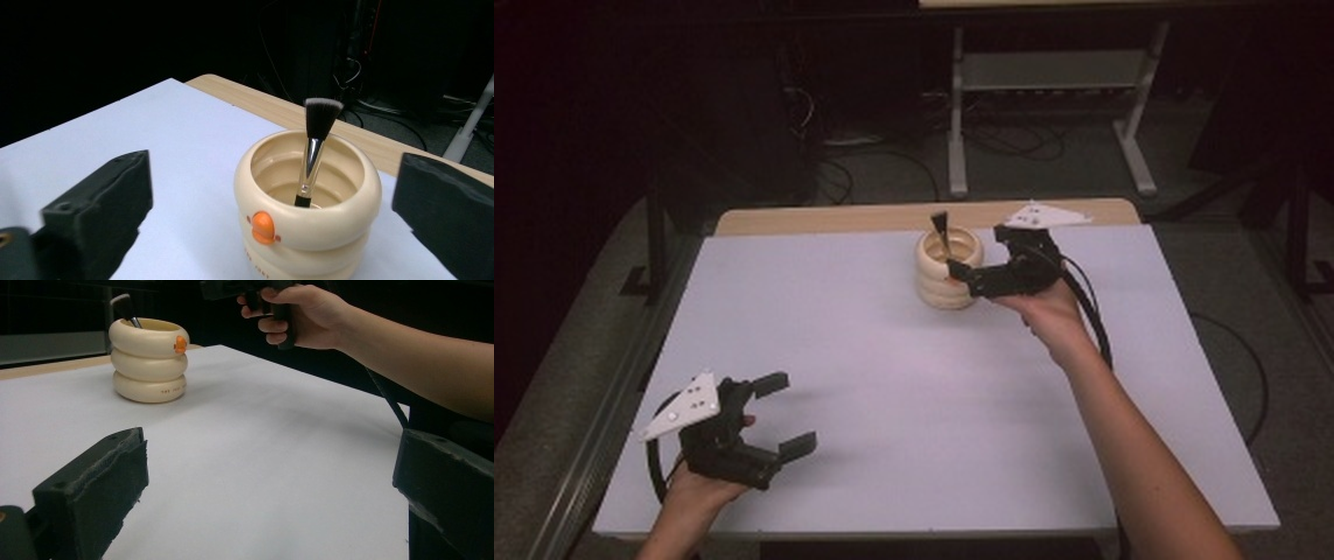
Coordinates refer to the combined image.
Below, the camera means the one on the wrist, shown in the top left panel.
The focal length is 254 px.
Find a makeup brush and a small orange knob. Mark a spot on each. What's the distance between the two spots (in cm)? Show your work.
Makeup brush: at (314, 150), depth ≈ 19.4 cm
Small orange knob: at (262, 226), depth ≈ 15.3 cm
Difference in the image plane ≈ 6.2 cm
Depth difference = 19.4 - 15.3 = 4.1 cm
Total distance = √(difference in the image plane² + depth difference²) = √(6.2² + 4.1²) = 7.4 cm
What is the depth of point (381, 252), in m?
0.222
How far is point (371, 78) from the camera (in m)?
1.566
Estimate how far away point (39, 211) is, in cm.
29.2
